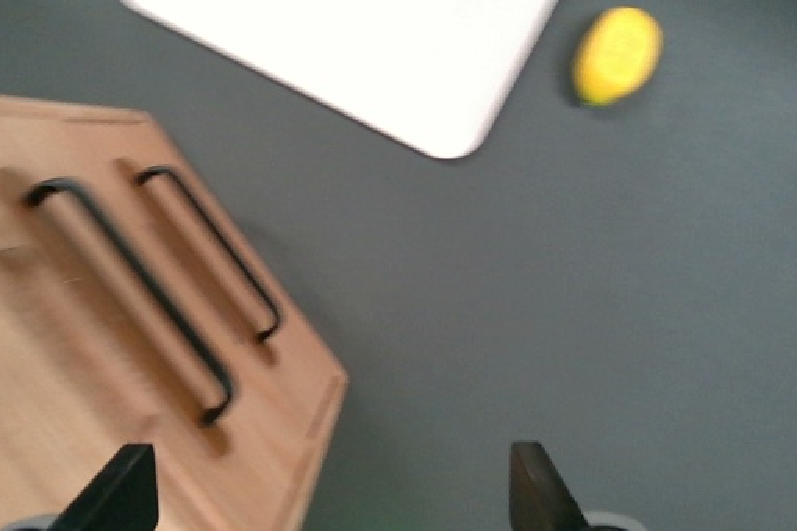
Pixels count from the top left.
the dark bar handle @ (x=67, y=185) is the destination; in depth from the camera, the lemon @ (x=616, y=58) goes closer
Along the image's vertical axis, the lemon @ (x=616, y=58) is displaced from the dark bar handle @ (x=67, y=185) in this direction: up.
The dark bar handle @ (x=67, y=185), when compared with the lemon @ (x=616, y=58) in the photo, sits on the left.
